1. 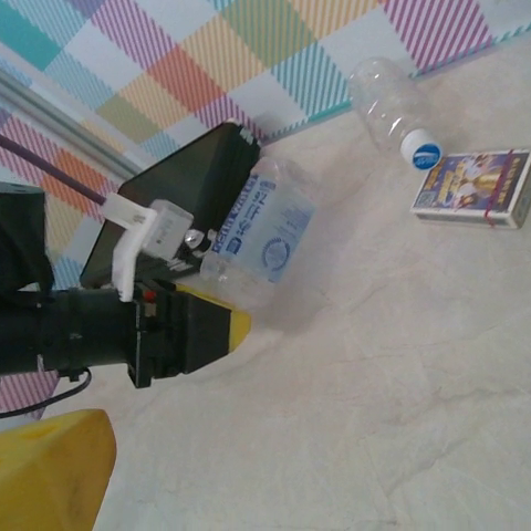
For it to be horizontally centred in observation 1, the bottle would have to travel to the left.
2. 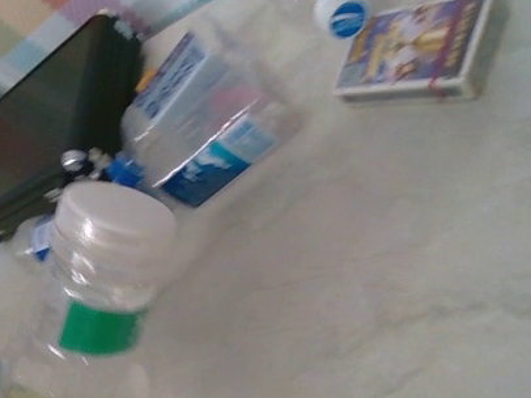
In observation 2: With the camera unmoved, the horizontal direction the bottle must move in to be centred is right.
